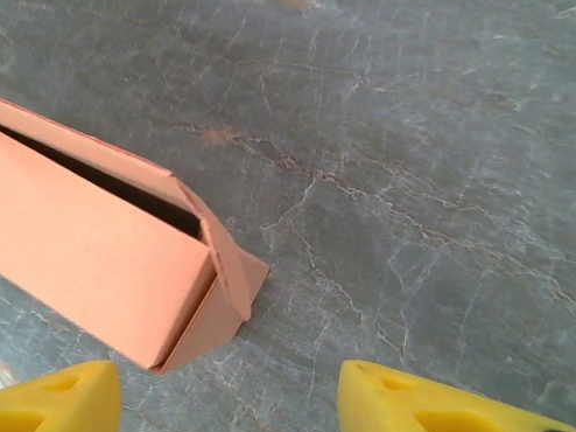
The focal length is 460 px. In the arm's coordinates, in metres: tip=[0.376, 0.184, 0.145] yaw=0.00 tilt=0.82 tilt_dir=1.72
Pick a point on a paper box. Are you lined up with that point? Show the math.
Paper box: at (91, 227)
Spot straight below the gripper: (271, 380)
Offset right in the image ≈ -0.045 m
Offset up in the image ≈ 0.043 m
Image right, in the arm's axes = (cos(yaw), sin(yaw)) = (cos(0.00), sin(0.00)) = (1.000, 0.000)
Image up, in the arm's axes = (-sin(yaw), cos(yaw)) = (0.000, 1.000)
Move = offset right · image right + offset up · image up = -0.045 · (1.000, 0.000) + 0.043 · (0.000, 1.000) = (-0.045, 0.043) m
Goal = tip + move = (0.376, 0.184) + (-0.045, 0.043) = (0.331, 0.227) m
Distance to move = √((-0.045)² + 0.043²) = 0.062 m
Lined up (within 0.02 m)? 0.062 ≥ 0.02, so no
